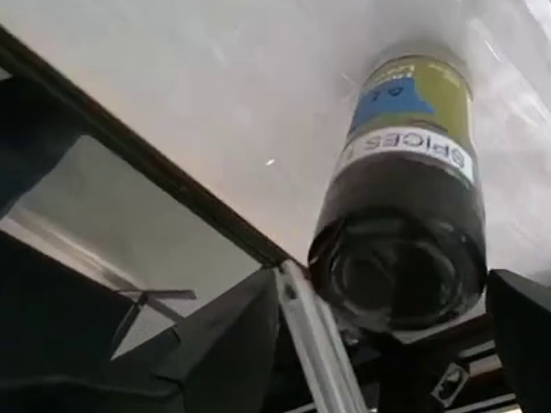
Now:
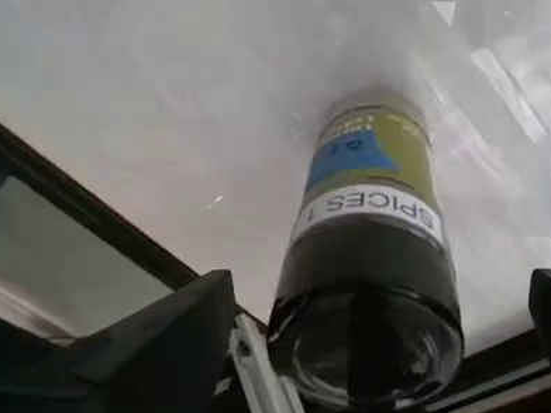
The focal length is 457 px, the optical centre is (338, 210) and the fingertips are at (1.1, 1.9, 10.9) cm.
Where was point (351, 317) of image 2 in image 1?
[382, 242]
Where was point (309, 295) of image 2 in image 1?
[344, 220]
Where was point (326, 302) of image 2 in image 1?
[359, 227]
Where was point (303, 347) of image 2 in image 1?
[340, 268]
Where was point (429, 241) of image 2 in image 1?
[459, 179]
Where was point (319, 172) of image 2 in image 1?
[360, 117]
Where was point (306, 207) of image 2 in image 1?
[347, 149]
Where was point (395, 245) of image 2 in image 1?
[425, 180]
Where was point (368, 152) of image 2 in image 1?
[407, 98]
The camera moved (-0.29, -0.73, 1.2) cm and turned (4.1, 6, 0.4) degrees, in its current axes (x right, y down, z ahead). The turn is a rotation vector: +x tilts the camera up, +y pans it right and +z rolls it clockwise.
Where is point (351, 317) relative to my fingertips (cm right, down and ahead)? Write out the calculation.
In image 1: (382, 242)
Lens distortion: small
Without the rotation = (382, 242) rotated by (-4.1, -6, -0.4) degrees = (334, 275)
Shift in y = 275 − 317 = -42 px
Pixels from centre = 275 − 210 = 65 px
Depth = (focal length × move down − pixels from centre × move ahead) ÷ shift = (457 × (-0.73) − 65 × 1.2) ÷ (-42) = (-333.61 − 78) ÷ (-42) = -411.61 ÷ (-42) = 9.8 cm
Right of the camera = (x − centre x) × depth ÷ focal length = (351 − 338) × 9.8 ÷ 457 = 0.3 cm
Down from the camera = (y − centre y) × depth ÷ focal length = (317 − 210) × 9.8 ÷ 457 = 2.3 cm
Offset = (right, down, depth) − fingertips = (0.3, 2.3, 9.8) − (1.1, 1.9, 10.9) = (-0.8, 0.4, -1.1) cm
Between the fingers? yes
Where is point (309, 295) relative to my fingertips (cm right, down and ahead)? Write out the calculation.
In image 1: (344, 220)
Lens distortion: small
Without the rotation = (344, 220) rotated by (-4.1, -6, -0.4) degrees = (296, 253)
Shift in y = 253 − 295 = -42 px
Pixels from centre = 253 − 210 = 43 px
Depth = (focal length × move down − pixels from centre × move ahead) ÷ shift = (457 × (-0.73) − 43 × 1.2) ÷ (-42) = (-333.61 − 51.6) ÷ (-42) = -385.21 ÷ (-42) = 9.2 cm
Right of the camera = (x − centre x) × depth ÷ focal length = (309 − 338) × 9.2 ÷ 457 = -0.6 cm
Down from the camera = (y − centre y) × depth ÷ focal length = (295 − 210) × 9.2 ÷ 457 = 1.7 cm
Offset = (right, down, depth) − fingertips = (-0.6, 1.7, 9.2) − (1.1, 1.9, 10.9) = (-1.7, -0.2, -1.7) cm
Between the fingers? yes
